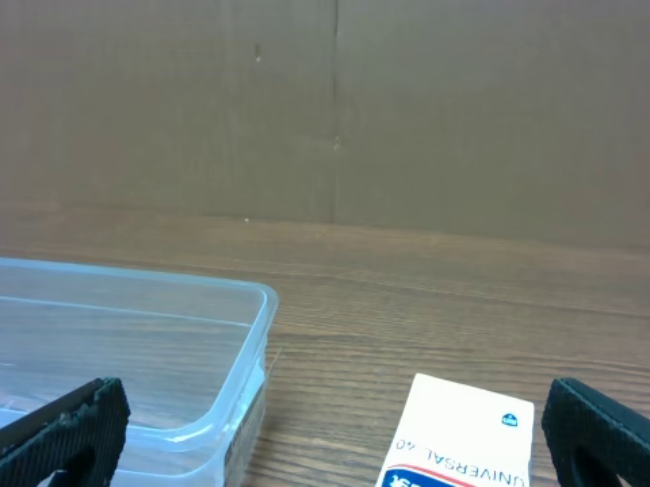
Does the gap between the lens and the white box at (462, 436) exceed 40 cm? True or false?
false
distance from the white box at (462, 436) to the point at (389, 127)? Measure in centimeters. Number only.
40.5
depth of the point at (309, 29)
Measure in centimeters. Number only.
53.4
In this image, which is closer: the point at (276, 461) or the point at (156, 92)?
point at (276, 461)
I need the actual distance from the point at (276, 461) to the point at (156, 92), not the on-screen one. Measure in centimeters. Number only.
51.3
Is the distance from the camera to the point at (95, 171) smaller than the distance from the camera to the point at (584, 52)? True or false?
false
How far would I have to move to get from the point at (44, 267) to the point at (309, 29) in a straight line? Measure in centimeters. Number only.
39.8
